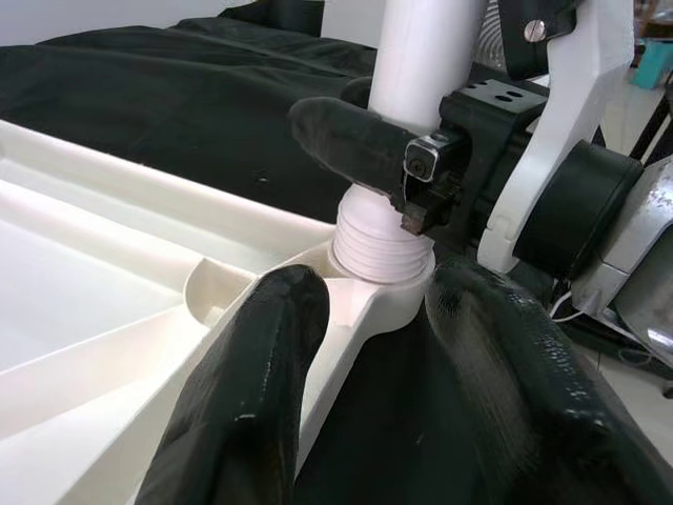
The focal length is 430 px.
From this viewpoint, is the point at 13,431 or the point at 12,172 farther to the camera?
the point at 12,172

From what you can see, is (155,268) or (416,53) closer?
(416,53)

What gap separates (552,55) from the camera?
4.46 inches

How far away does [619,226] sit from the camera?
11.5cm

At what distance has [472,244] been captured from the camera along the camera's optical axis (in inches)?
5.84

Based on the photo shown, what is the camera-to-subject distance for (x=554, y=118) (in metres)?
0.12

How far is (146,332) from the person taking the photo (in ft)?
0.61

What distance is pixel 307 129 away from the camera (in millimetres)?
160

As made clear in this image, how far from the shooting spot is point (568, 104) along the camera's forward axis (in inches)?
4.50

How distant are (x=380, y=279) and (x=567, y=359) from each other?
13.3cm

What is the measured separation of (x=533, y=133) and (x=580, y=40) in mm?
28

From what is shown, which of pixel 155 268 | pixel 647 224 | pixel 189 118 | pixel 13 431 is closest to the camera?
pixel 647 224

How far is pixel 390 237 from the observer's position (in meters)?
0.17

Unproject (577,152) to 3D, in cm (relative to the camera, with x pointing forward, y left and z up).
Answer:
(12.4, -6.9, 2.8)

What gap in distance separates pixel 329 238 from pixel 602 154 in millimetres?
123

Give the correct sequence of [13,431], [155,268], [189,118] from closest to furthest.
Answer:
1. [13,431]
2. [155,268]
3. [189,118]

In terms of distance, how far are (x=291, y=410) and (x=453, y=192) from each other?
0.317 feet

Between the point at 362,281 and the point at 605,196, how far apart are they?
4.10 inches

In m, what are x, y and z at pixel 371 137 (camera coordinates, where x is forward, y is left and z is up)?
(0.141, -0.010, 0.037)

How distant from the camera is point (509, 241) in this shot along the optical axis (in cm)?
13.2

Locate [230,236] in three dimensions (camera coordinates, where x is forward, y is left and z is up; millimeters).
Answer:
(236, 60, 7)

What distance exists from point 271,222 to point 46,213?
0.432ft

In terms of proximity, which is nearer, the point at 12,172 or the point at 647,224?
the point at 647,224
